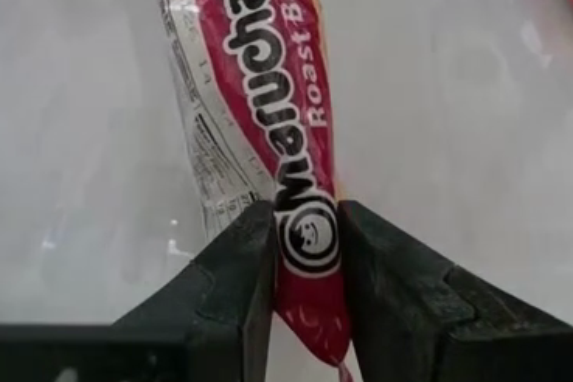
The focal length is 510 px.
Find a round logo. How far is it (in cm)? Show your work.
Position in the image: (306, 229)
Opposite edges: (304, 204), (314, 273)
Size in the image = √((314 - 304)² + (273 - 204)²) = 70 px
Actual size ≈ 1.3 cm
Depth = focal length · actual size / size in the image = 510 · 1.3 / 70 = 9.5 cm
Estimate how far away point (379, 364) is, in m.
0.079
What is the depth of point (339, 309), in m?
0.093
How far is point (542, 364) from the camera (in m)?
0.040
